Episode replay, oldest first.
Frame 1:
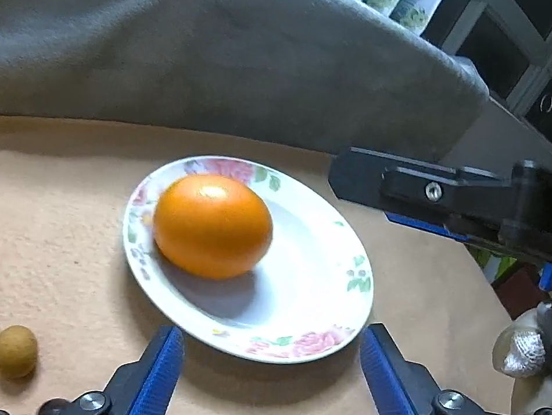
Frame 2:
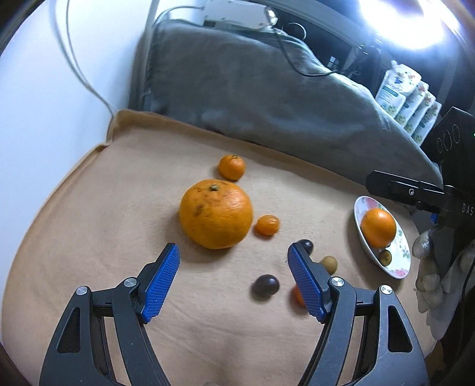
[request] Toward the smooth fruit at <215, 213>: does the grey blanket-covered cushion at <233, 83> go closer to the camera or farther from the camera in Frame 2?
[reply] Closer
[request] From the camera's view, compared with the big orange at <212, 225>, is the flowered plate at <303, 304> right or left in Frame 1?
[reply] Right
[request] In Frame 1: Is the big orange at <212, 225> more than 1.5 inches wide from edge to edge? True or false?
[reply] True
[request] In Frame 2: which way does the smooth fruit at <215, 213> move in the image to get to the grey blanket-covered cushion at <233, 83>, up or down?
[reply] Up
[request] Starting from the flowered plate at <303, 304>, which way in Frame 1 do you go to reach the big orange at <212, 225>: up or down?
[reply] Up
